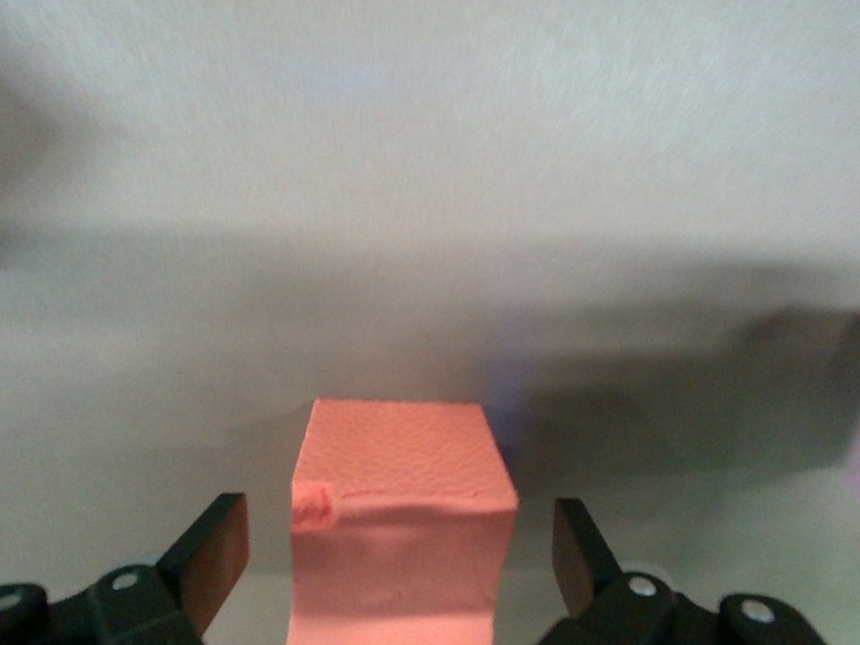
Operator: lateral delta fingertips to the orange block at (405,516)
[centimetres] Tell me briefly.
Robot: 0.3 cm to the right, more or less.
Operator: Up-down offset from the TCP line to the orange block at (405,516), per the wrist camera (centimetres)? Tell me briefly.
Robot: About 1.8 cm up.
